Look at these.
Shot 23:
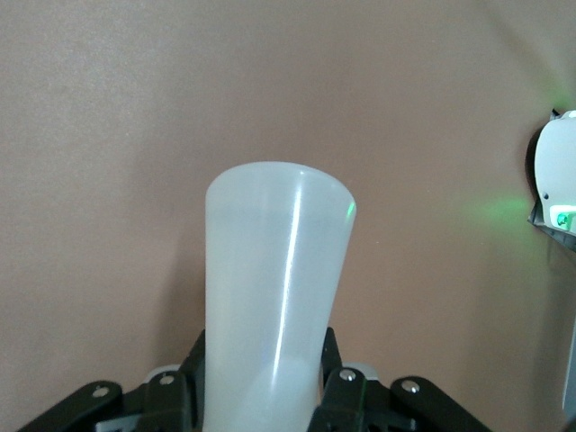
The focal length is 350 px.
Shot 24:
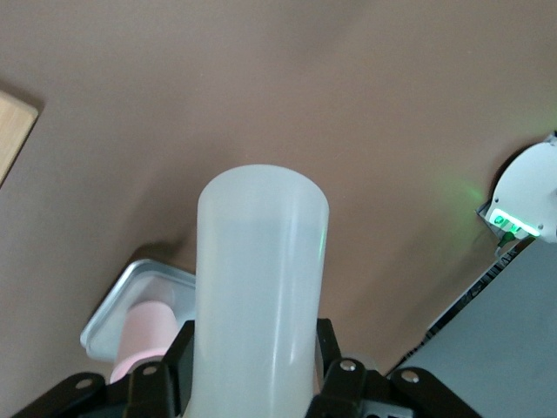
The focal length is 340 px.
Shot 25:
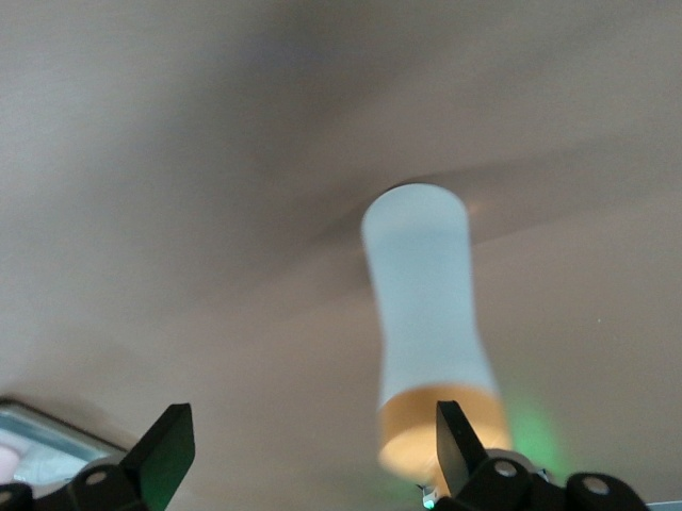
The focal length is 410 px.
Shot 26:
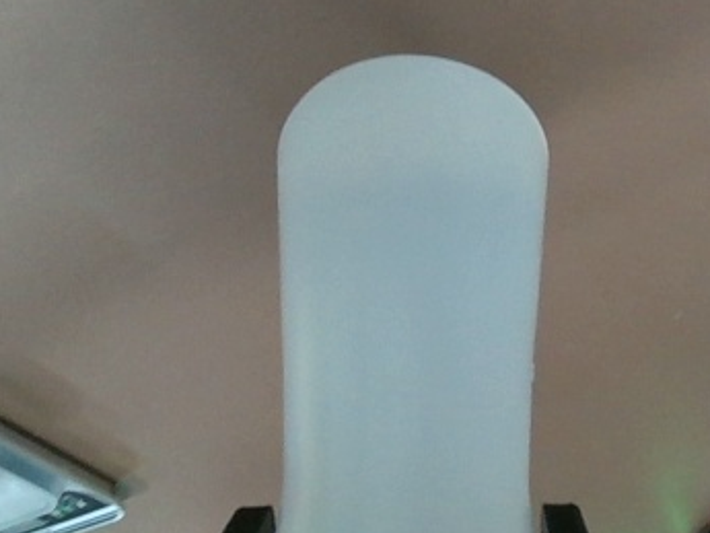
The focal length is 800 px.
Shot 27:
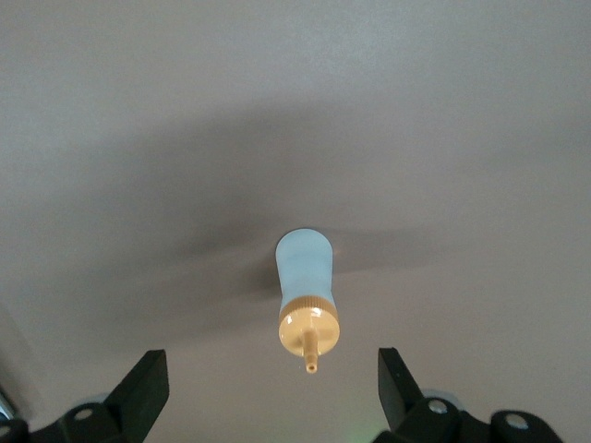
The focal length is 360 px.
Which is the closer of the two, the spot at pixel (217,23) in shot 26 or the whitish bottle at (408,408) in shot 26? whitish bottle at (408,408) in shot 26
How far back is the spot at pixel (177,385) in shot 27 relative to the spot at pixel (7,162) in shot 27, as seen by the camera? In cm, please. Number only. 12.4
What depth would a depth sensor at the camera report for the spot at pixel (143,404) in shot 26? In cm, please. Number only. 55.3
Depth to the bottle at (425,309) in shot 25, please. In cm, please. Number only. 20.5
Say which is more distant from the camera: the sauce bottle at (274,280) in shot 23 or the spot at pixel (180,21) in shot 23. spot at pixel (180,21) in shot 23
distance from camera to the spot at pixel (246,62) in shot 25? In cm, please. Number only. 21.6
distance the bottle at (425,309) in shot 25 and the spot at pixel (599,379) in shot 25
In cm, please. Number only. 30.3
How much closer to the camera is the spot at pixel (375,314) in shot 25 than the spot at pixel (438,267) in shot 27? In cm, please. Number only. 10.8
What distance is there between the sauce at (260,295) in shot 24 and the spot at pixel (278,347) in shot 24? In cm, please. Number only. 1.9
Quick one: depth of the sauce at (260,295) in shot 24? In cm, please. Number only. 12.0
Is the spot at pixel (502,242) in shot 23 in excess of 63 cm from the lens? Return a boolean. False
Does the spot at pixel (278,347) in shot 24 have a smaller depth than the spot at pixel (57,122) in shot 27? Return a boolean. True
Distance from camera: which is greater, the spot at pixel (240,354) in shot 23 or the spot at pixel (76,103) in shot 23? spot at pixel (76,103) in shot 23
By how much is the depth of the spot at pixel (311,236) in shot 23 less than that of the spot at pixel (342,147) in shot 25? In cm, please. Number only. 11.8
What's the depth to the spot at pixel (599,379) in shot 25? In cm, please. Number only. 40.1
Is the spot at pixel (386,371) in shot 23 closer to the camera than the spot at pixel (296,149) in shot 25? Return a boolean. False
